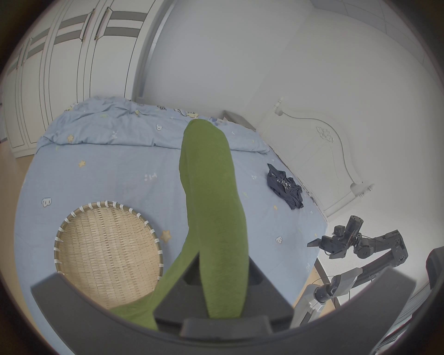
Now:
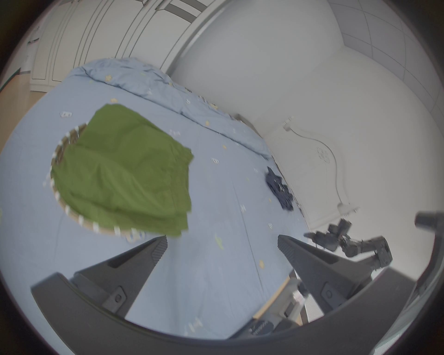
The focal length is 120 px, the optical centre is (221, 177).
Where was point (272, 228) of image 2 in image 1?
[281, 242]
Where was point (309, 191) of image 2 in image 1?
[317, 176]
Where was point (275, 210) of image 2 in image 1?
[283, 216]
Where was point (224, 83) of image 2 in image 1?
[199, 84]
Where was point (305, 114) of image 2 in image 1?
[294, 93]
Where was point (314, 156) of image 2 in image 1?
[315, 137]
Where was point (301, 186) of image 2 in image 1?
[308, 173]
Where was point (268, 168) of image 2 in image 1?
[269, 165]
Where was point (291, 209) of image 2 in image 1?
[301, 206]
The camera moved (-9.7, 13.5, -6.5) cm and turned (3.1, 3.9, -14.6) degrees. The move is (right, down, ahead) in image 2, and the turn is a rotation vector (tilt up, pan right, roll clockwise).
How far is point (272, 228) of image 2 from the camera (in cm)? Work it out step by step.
Match in image 1: (281, 242)
Lens distortion: too large to triangulate
Depth ≈ 57.7 cm
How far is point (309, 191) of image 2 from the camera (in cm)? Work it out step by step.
Match in image 1: (317, 176)
Lens distortion: too large to triangulate
Depth ≈ 116.8 cm
